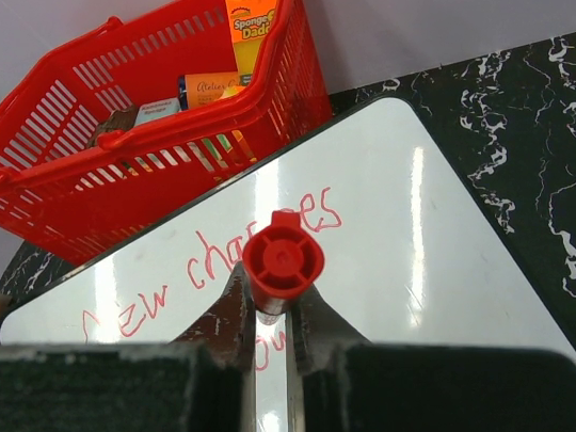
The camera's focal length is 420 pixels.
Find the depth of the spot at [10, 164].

565mm

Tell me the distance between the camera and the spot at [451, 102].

575mm

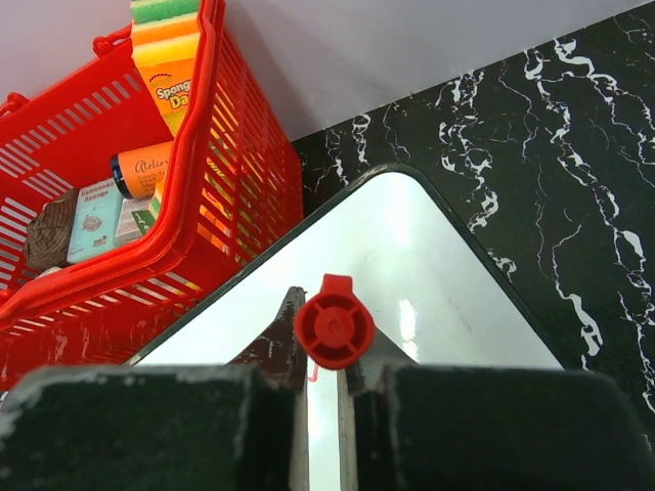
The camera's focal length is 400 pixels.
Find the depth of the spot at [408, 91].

532mm

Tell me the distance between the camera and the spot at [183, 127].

261mm

